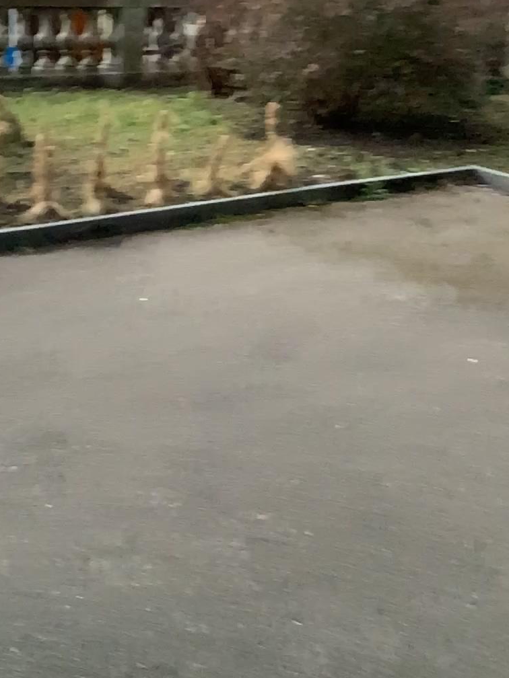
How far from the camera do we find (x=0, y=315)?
4.34 m

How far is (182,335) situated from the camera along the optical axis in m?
4.24

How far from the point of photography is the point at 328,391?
3807 millimetres

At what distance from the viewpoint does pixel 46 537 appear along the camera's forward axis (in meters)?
2.85

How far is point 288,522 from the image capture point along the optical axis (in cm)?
299

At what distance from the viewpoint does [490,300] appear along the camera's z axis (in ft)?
15.7

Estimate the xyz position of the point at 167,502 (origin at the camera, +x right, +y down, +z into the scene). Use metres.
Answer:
(-0.24, 0.45, 3.05)

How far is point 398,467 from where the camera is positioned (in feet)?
10.9

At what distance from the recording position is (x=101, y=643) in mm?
2465

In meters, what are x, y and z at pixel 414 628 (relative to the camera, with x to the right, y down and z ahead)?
(0.37, 0.66, 2.59)

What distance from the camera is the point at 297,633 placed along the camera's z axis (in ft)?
8.35
